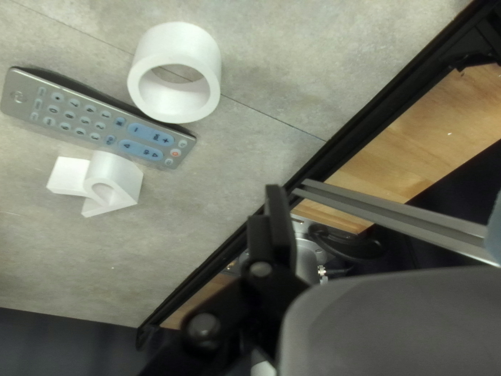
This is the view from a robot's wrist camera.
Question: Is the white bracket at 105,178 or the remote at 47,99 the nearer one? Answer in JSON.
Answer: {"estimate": "remote"}

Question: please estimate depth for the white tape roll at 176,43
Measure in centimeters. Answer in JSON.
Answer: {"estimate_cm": 25.3}

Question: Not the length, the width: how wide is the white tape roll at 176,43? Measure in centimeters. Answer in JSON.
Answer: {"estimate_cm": 6.2}

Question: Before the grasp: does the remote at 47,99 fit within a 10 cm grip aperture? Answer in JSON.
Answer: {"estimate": true}

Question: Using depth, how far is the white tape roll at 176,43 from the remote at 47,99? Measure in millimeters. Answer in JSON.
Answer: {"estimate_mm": 117}

